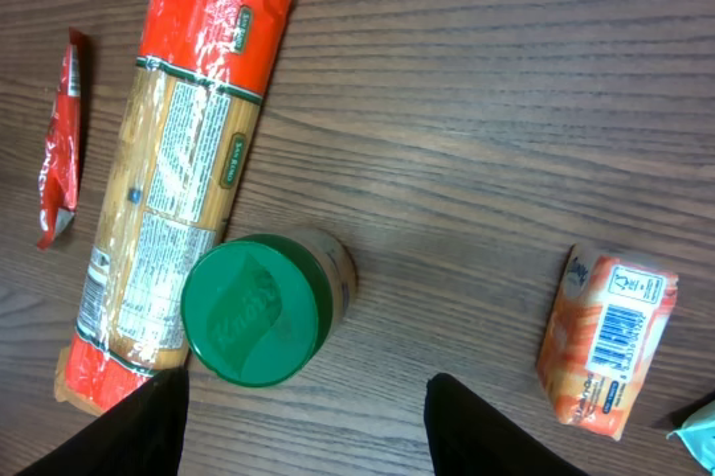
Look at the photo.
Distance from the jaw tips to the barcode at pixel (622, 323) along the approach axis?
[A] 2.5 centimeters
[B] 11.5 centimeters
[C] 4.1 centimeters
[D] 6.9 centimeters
D
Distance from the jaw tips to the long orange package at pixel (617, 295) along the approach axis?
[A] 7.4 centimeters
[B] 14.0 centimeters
A
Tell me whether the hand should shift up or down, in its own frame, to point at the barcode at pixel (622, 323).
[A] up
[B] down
B
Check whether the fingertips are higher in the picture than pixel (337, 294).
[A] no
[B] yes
A
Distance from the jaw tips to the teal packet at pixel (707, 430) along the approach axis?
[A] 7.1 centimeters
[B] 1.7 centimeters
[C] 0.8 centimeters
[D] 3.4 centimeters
A
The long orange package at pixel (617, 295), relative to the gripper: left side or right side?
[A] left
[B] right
B
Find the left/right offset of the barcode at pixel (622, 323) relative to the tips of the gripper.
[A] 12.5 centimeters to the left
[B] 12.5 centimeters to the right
B
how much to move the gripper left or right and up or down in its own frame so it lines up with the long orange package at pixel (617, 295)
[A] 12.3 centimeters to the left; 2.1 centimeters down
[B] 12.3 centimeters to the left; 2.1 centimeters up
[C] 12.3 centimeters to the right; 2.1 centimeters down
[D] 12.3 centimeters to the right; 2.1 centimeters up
C
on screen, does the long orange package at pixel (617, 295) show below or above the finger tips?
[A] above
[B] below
A
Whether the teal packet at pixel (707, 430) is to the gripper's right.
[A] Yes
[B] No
A
